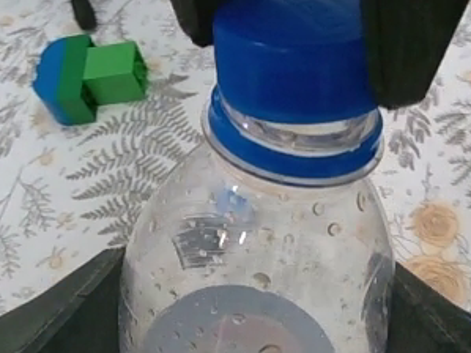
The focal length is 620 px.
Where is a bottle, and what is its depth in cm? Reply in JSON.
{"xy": [259, 257], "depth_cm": 10.8}
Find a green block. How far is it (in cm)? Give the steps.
Position in the image: (115, 76)
Opposite edges: (110, 46), (119, 102)
Size in the image = sqrt((119 - 110)^2 + (102 - 46)^2) = 57 px
Physical size ≈ 4.2 cm
Depth = focal length * physical size / size in the image = 620 * 4.2 / 57 = 45.7 cm
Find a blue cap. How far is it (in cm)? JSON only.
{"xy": [290, 51], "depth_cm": 8.7}
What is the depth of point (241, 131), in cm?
10.0
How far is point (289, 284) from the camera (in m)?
0.109
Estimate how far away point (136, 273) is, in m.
0.122
